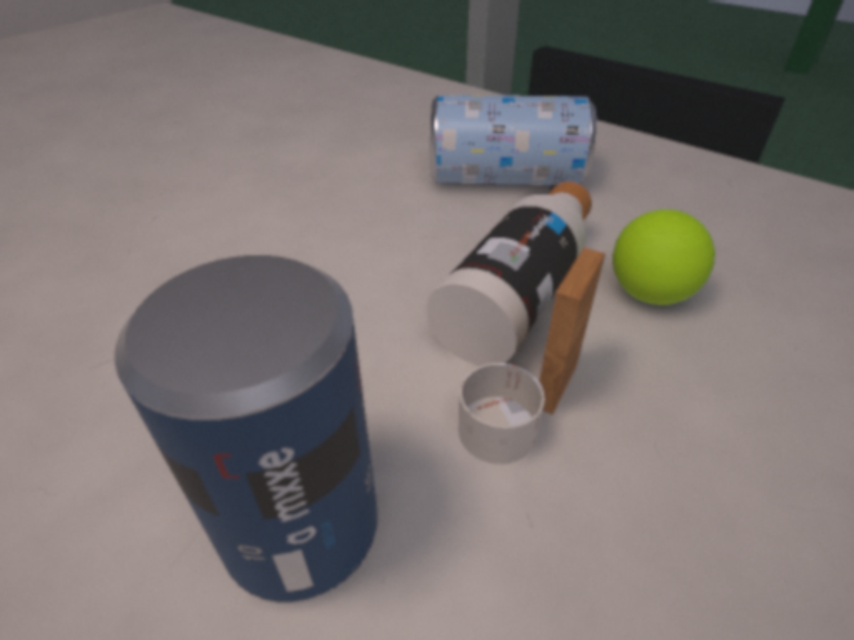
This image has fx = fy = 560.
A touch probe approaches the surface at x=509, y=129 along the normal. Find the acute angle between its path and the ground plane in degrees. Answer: 39
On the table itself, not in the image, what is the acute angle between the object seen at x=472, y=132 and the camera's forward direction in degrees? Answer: 87
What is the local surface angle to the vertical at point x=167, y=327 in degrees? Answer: 90
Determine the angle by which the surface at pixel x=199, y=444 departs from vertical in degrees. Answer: 0
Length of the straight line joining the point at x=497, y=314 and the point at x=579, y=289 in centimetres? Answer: 5.2
